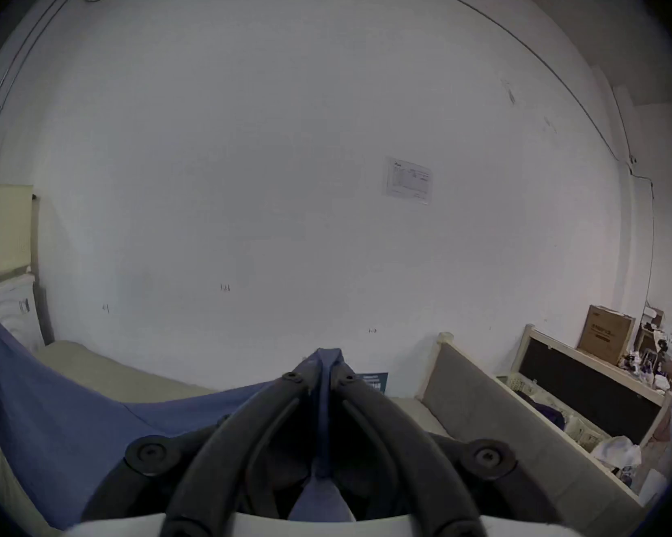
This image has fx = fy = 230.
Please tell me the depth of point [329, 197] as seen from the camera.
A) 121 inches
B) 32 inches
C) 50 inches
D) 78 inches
B
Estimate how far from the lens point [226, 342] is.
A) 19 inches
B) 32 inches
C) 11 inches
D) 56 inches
B
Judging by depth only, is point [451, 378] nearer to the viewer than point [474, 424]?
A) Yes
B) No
B
